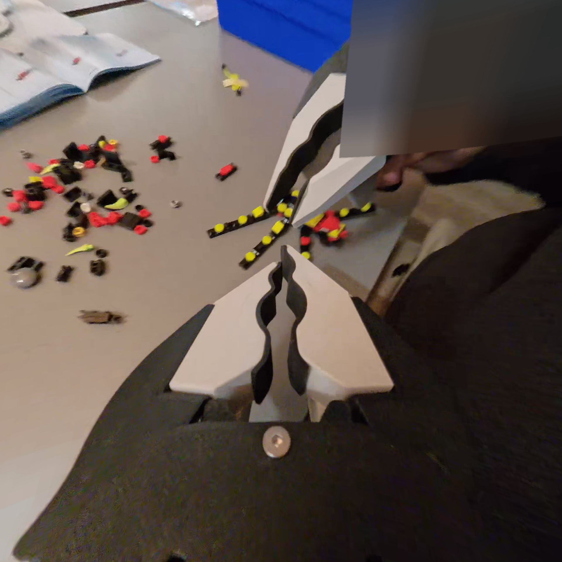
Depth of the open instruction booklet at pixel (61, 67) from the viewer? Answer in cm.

The open instruction booklet at pixel (61, 67) sits 29 cm from the camera.

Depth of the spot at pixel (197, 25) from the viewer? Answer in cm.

The spot at pixel (197, 25) sits 41 cm from the camera.

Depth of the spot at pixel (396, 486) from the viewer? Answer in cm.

The spot at pixel (396, 486) sits 4 cm from the camera.

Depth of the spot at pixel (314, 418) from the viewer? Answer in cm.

The spot at pixel (314, 418) sits 14 cm from the camera.

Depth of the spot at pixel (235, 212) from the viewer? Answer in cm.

The spot at pixel (235, 212) sits 24 cm from the camera.

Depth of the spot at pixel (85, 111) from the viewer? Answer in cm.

The spot at pixel (85, 111) sits 27 cm from the camera.

